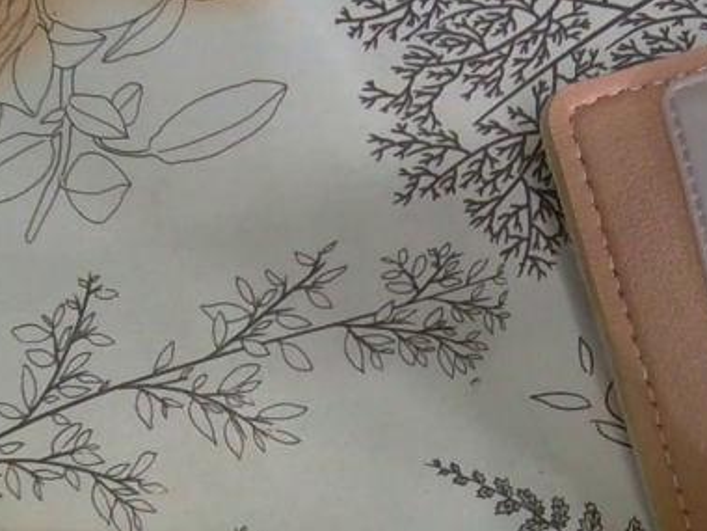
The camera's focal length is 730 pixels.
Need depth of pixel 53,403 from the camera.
About 10.1cm.

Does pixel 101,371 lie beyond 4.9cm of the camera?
Yes.

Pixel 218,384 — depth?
About 9.9cm.

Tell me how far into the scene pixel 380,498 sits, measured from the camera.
About 9.6cm.

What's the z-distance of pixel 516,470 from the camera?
About 9.4cm.

